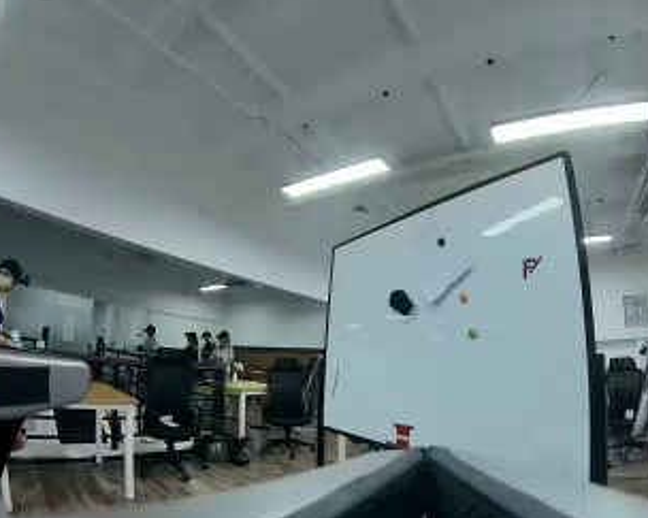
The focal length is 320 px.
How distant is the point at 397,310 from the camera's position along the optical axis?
1.137m

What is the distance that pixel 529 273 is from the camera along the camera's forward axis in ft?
2.449

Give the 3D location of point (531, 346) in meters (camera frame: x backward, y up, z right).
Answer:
(-0.688, -0.224, 0.523)

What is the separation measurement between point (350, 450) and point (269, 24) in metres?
4.319

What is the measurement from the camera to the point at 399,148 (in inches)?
156.40

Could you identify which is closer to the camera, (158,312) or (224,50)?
(224,50)

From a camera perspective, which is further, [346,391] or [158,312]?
[158,312]

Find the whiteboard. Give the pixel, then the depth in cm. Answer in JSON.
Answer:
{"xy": [463, 318], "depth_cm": 90.8}

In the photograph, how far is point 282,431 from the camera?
4043mm

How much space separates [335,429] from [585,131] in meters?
3.580

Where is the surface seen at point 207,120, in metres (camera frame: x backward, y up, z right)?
(-3.939, 1.659, -1.455)

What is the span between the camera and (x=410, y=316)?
1.117m

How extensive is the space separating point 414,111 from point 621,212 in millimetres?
3409

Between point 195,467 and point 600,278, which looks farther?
point 600,278

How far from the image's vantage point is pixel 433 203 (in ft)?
3.805

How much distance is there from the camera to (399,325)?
115.6 centimetres

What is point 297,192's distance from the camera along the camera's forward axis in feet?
12.034

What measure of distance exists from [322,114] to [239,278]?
2.449 metres
